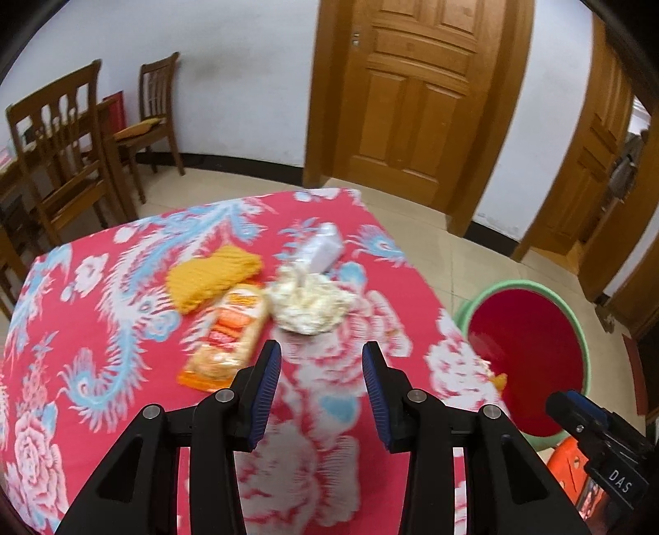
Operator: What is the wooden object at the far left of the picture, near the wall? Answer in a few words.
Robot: A wooden chair with a slatted back
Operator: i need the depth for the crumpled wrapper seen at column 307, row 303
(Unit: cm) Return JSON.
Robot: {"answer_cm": 18.6}
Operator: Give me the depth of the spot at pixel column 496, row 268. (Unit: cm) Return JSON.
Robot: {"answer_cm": 116.6}
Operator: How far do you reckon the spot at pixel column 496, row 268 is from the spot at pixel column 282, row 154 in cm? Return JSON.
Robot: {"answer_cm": 137.9}
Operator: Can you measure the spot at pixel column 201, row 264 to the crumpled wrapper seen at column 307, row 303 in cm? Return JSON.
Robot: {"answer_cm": 11.3}
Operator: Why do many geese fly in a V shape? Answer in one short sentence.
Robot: Flying in a V helps geese save energy by using the lift from the bird ahead.
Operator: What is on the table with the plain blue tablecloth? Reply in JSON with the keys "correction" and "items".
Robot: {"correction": "The tablecloth is not plain blue; it is red or pink with a floral pattern in white and blue.", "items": ["yellow cloth or sponge-like item", "orange and clear food packet", "crumpled whitish item", "whitish translucent item"]}
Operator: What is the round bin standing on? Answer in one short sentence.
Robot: The bin is standing on the tiled floor.
